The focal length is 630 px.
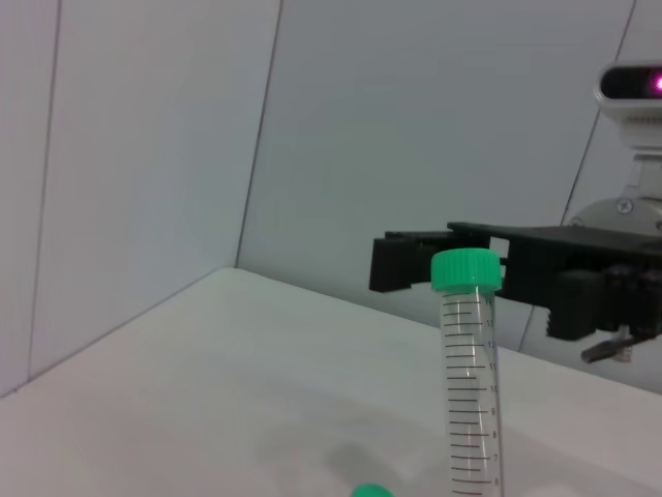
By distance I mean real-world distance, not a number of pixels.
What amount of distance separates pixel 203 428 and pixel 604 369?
0.52 m

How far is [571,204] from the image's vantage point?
0.74m

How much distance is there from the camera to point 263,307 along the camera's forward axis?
0.74 metres

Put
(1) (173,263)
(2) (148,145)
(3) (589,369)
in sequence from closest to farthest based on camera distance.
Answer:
(2) (148,145) → (1) (173,263) → (3) (589,369)

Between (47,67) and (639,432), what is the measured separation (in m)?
0.63

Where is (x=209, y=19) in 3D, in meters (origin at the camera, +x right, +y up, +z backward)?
(-0.106, 0.215, -0.586)

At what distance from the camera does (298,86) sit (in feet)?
2.56

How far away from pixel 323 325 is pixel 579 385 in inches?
11.86

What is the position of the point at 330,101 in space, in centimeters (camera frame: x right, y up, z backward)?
(0.8, 18.4, -77.4)

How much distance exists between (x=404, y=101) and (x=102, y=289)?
1.341 ft

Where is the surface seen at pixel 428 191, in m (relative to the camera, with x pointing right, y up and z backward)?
(0.128, 0.074, -0.771)

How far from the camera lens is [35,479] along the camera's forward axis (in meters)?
0.40

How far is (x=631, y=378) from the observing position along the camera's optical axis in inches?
30.40

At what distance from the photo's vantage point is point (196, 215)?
2.269 ft

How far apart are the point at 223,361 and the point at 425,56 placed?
1.367 ft

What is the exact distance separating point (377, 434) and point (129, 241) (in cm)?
27.9

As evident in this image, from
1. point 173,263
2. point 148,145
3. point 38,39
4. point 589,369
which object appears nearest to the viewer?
point 38,39

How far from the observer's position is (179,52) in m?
0.55

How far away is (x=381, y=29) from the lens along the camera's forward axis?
74.0 centimetres

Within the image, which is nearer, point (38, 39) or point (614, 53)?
point (38, 39)

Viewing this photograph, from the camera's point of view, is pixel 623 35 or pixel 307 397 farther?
pixel 623 35

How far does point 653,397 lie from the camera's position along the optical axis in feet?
2.44
